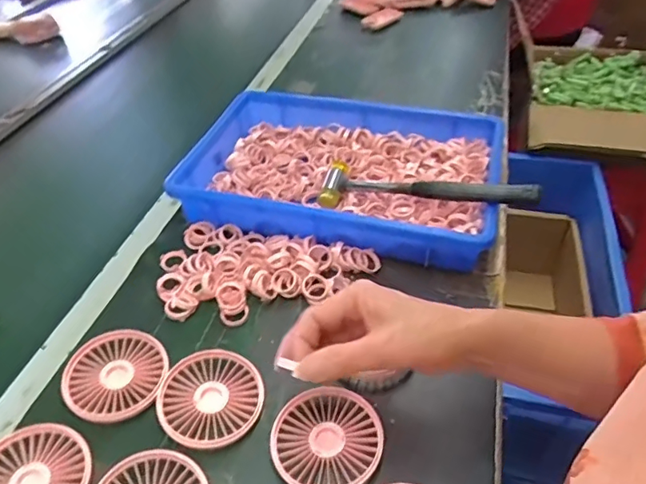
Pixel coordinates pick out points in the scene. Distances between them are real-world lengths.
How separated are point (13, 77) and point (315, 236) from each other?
1.07 m

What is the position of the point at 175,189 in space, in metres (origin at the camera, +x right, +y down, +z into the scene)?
(-0.169, -0.060, 0.584)

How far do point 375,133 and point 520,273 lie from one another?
49.7 cm

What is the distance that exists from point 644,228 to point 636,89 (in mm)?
436

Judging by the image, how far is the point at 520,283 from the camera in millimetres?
997

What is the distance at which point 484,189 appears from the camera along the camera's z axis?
0.54 metres

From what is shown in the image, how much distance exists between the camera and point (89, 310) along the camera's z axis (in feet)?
1.77

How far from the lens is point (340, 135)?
2.299 ft

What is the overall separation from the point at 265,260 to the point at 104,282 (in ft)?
0.62

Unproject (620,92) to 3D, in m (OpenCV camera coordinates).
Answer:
(0.642, -0.323, 1.097)

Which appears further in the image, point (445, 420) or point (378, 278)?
point (378, 278)

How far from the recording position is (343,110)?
0.71 meters

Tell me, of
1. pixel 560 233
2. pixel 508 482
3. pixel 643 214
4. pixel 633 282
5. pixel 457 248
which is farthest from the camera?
pixel 633 282

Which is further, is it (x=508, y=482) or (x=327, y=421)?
(x=508, y=482)

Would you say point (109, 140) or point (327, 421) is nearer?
point (327, 421)

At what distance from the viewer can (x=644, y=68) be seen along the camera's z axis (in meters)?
1.20

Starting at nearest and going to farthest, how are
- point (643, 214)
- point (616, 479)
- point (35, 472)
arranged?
point (616, 479)
point (35, 472)
point (643, 214)

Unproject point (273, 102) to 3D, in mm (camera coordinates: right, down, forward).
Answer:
(-71, -201, 733)

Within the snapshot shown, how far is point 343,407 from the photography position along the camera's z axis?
0.43m

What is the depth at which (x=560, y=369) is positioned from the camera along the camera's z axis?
1.213 ft

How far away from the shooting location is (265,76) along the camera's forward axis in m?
0.90

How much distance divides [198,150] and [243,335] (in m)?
0.27

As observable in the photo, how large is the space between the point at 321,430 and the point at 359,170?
0.35m
